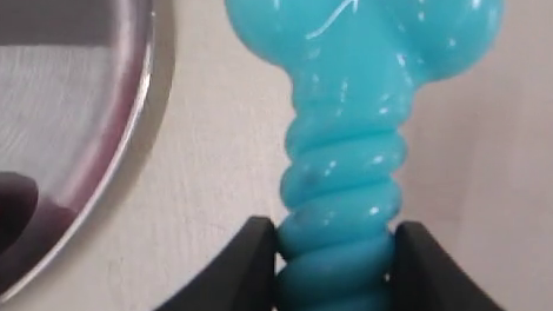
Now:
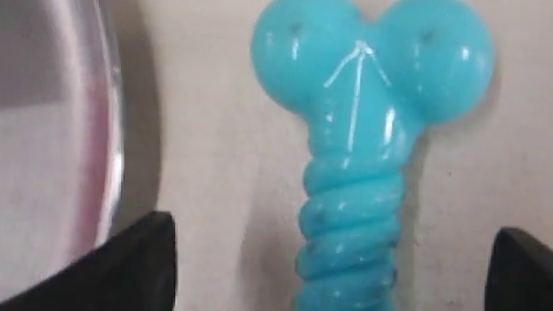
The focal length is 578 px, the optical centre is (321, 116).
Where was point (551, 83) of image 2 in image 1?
hidden
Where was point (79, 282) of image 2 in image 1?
on the gripper
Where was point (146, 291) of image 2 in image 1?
on the gripper
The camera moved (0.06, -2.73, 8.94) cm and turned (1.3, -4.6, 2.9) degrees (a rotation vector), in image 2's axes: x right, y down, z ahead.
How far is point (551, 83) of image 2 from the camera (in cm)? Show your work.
In image 1: hidden, so can't triangulate
Depth: about 15.5 cm
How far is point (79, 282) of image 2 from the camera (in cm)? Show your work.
In image 1: it moves with the camera, so can't triangulate
Depth: about 8.5 cm
